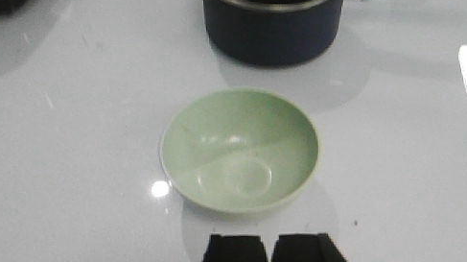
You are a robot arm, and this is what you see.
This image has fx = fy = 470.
the green bowl breadth (mm): 135
viewer distance to the green bowl (mm): 467
